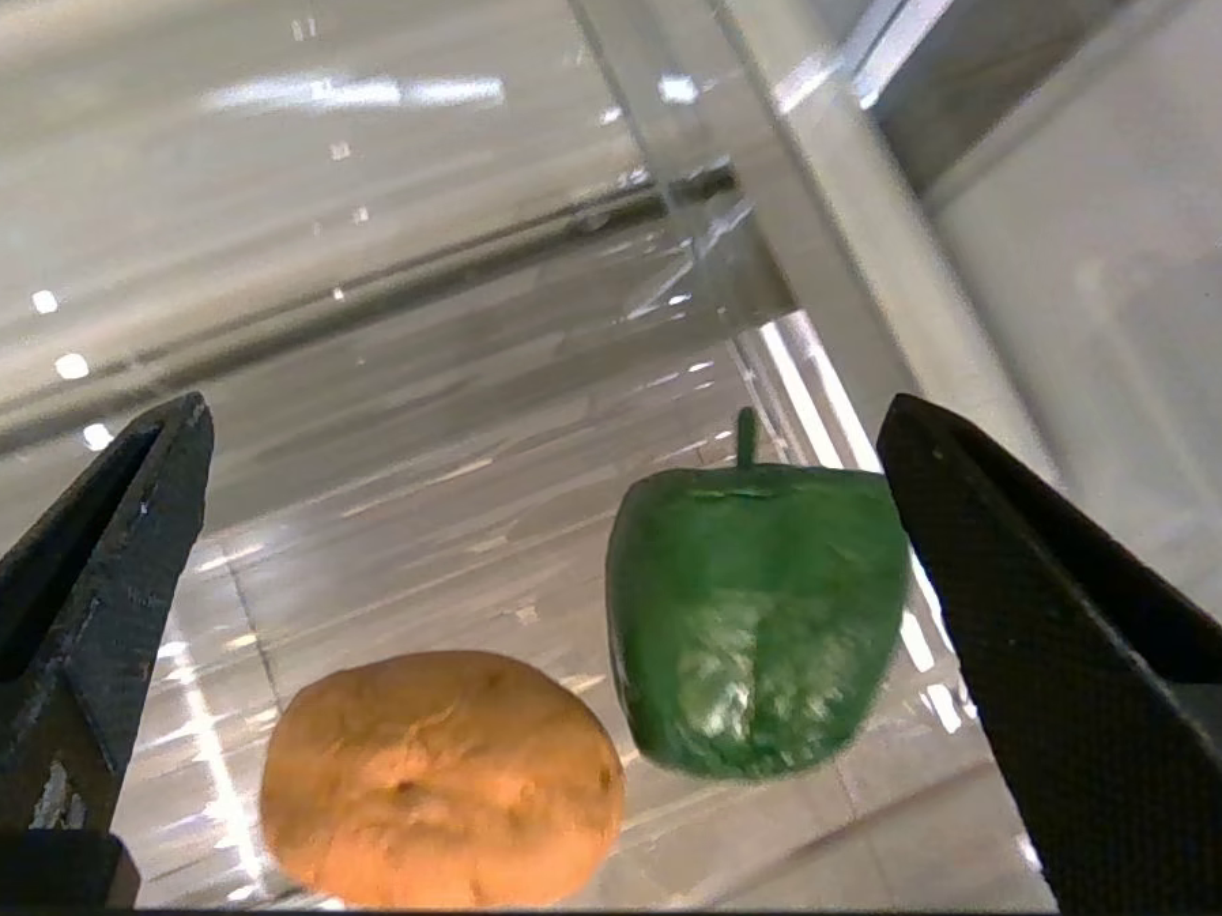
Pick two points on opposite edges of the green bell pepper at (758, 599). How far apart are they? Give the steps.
Actual span ≈ 7.0 cm
Edge pixels: (606, 567), (899, 630)
Span in pixels = √((899 − 606)² + (630 − 567)²) = 300 px
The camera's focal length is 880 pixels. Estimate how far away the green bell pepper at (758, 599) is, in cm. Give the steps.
Distance = focal length × actual span / span in pixels = 880 × 7.0 / 300 = 20.5 cm
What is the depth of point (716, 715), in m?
0.21
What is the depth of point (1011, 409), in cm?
23.2
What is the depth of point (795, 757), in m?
0.20
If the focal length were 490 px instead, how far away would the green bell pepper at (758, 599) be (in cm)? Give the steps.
Distance = focal length × actual span / span in pixels = 490 × 7.0 / 300 = 11.4 cm
